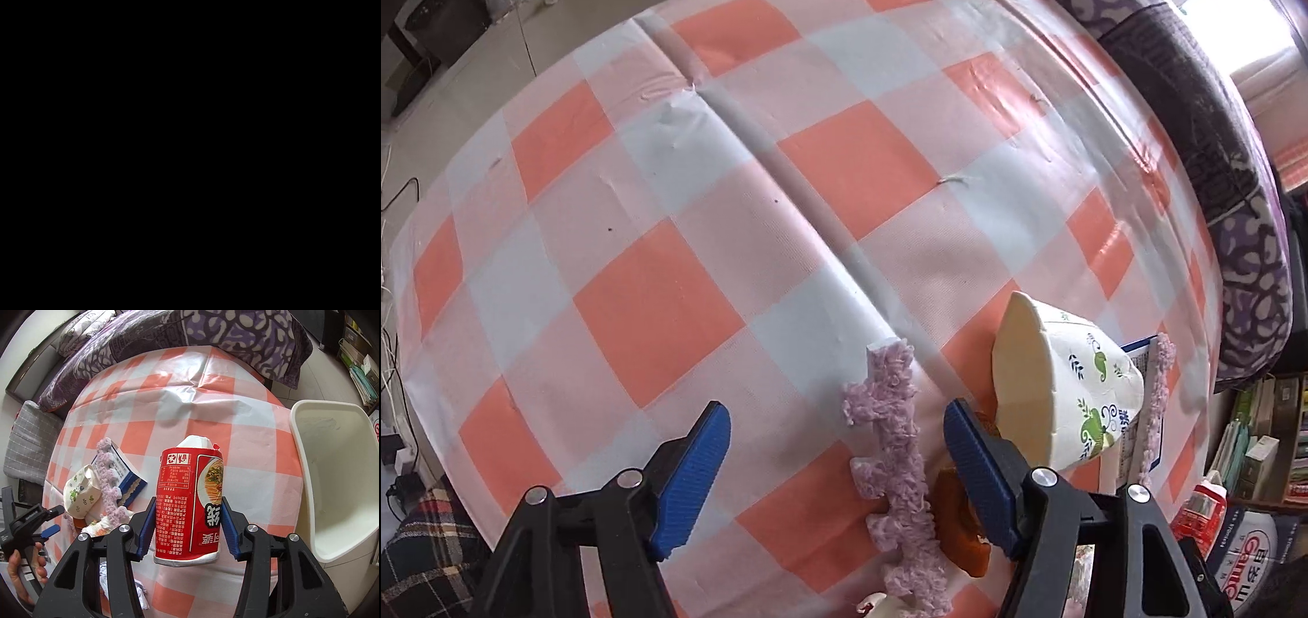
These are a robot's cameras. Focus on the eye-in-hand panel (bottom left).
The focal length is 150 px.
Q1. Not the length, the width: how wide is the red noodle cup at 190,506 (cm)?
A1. 4.7 cm

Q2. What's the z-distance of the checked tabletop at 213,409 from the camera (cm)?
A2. 18.0 cm

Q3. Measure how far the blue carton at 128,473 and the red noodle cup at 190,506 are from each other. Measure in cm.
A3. 11.5 cm

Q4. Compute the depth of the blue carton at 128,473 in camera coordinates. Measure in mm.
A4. 176 mm

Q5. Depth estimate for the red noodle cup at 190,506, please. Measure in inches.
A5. 3.7 in

